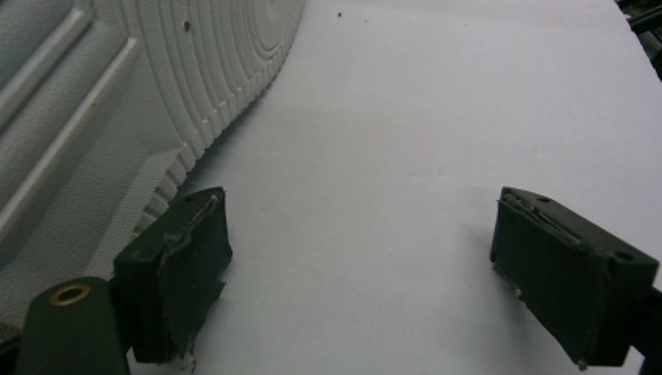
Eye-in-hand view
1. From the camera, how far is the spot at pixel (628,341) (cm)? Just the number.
6.0
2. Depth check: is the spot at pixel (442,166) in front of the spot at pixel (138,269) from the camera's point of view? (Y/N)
N
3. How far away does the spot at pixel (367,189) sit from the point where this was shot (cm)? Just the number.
11.7
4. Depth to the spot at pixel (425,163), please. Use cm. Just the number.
12.2
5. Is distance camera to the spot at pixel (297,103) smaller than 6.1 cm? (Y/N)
N
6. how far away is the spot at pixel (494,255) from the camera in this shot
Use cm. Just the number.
9.8
